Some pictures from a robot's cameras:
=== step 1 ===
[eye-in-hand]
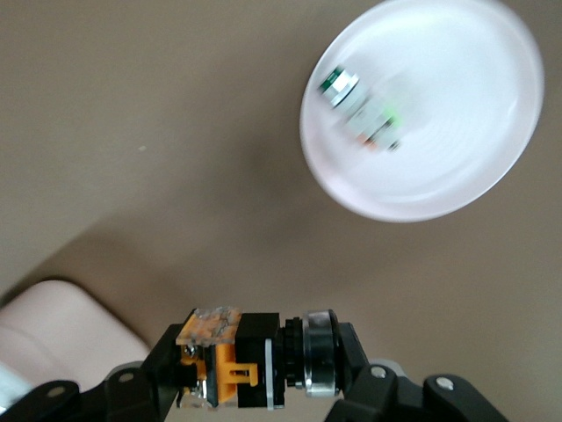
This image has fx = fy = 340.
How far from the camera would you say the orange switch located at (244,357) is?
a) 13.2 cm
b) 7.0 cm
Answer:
a
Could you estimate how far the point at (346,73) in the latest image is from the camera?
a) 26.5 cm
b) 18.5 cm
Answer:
a
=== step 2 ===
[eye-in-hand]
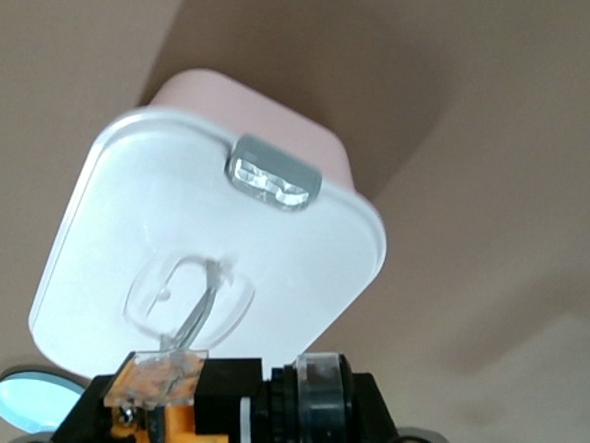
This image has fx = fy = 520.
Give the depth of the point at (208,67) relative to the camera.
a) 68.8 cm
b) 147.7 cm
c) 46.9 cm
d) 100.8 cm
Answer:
c
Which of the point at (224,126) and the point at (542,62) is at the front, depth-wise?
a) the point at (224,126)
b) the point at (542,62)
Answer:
a
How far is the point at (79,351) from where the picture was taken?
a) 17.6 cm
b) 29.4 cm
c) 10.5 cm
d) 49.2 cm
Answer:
d
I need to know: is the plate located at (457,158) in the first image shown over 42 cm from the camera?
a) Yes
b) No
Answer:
b
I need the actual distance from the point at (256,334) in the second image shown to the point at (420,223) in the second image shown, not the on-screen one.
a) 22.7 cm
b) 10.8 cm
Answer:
a
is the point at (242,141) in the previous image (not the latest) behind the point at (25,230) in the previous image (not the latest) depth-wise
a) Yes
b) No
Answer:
b
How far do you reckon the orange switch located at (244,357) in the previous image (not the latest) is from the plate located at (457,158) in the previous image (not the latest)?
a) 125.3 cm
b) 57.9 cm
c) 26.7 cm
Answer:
c
